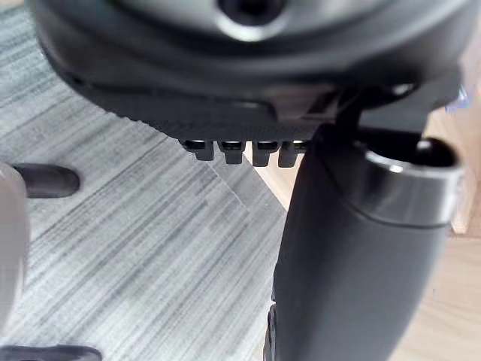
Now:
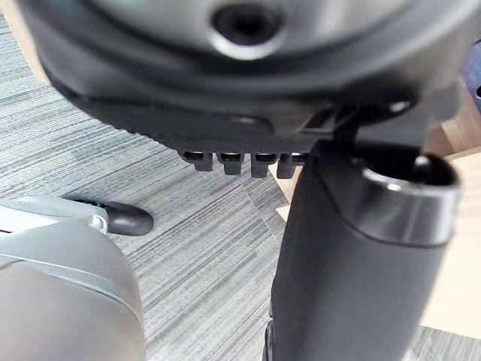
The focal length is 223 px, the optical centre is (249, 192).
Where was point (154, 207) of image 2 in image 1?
[78, 165]
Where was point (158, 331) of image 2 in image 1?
[113, 289]
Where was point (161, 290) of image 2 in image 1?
[107, 251]
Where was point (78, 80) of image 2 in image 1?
moved
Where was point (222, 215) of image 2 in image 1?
[162, 166]
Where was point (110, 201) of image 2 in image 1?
[19, 166]
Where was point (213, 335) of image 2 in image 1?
[174, 283]
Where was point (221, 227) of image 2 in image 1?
[163, 179]
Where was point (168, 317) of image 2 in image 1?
[121, 275]
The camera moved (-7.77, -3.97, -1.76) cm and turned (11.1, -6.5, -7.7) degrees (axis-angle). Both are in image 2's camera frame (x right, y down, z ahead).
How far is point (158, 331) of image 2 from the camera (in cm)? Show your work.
In image 1: (113, 289)
Lens distortion: small
Corrected for the turn = (113, 289) rotated by (-11.1, 6.5, 7.7) degrees = (120, 318)
Disparity in x = 120 - 158 = -38 px
Pixels from centre = 120 - 249 = -129 px
Depth = (focal length · move right - pixels from centre · move ahead) / disparity = (223 · (-7.77) - (-129) · (-1.76)) / (-38) = (-1732.71 - 227.04) / (-38) = -1959.75 / (-38) = 51.6 cm
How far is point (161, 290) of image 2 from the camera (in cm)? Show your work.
In image 1: (107, 251)
Lens distortion: small
Corrected for the turn = (107, 251) rotated by (-11.1, 6.5, 7.7) degrees = (124, 276)
Disparity in x = 124 - 161 = -37 px
Pixels from centre = 124 - 249 = -125 px
Depth = (focal length · move right - pixels from centre · move ahead) / disparity = (223 · (-7.77) - (-125) · (-1.76)) / (-37) = (-1732.71 - 220) / (-37) = -1952.71 / (-37) = 52.8 cm
